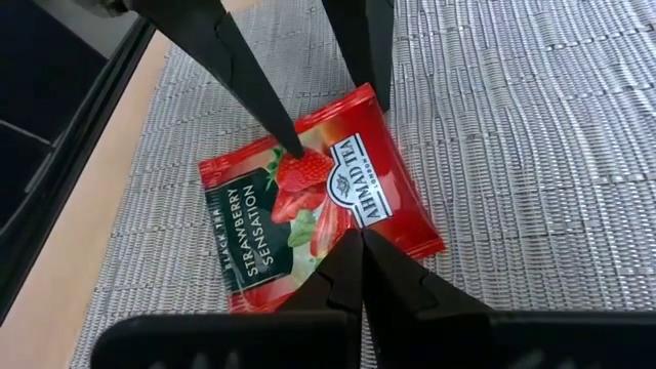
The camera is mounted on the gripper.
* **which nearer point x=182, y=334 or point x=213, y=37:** Point x=182, y=334
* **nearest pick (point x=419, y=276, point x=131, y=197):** Point x=419, y=276
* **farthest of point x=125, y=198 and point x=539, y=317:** Point x=125, y=198
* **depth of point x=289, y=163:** 0.133 m
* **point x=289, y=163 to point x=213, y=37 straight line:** 0.054 m
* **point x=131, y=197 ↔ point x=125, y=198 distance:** 0.005 m
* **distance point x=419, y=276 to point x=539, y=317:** 0.038 m
